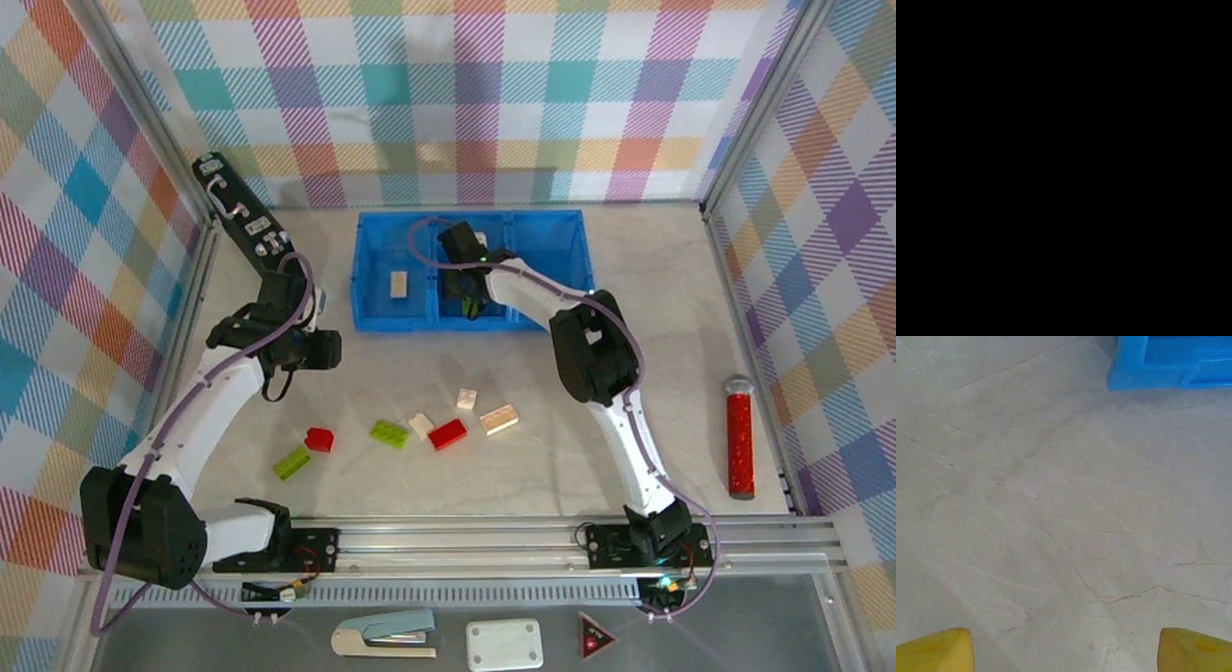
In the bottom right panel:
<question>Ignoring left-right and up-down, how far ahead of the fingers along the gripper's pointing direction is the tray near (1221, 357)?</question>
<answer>Close to 12.5 cm.</answer>
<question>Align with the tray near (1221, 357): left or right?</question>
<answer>Right, no doubt.</answer>
